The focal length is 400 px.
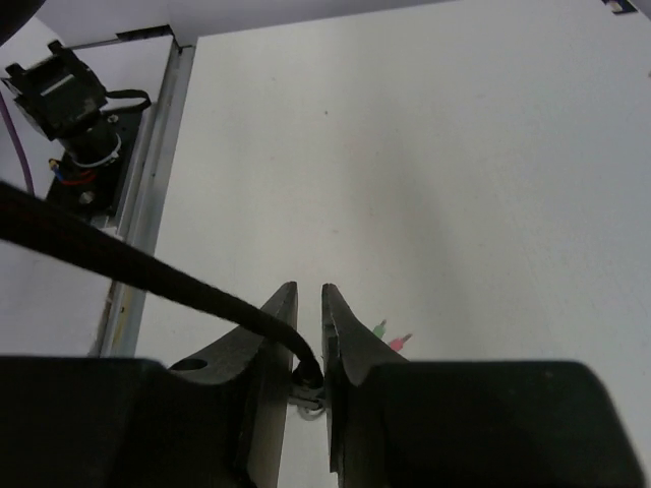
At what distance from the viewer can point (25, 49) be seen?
1.302 ft

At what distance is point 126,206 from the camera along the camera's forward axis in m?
0.489

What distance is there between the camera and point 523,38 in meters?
0.592

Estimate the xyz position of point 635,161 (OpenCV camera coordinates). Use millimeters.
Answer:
(348, -100, 442)

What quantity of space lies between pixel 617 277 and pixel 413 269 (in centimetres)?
18.9

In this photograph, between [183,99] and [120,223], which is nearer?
[120,223]

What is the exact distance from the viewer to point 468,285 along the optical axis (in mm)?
382

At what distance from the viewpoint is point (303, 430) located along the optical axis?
0.326 metres

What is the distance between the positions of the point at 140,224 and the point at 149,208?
0.98 inches

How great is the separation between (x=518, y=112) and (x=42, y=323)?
0.604 metres

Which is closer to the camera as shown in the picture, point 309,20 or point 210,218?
point 210,218

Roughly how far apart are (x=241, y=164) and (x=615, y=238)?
42.4cm

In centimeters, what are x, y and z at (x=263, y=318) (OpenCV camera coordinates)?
(-1.3, 1.5, 8.4)

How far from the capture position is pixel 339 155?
0.496 meters

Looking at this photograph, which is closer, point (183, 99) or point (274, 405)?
point (274, 405)

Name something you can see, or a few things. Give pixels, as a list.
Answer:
- thin black cord (153,269)

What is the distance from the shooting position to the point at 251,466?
72mm

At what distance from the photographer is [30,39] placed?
397mm
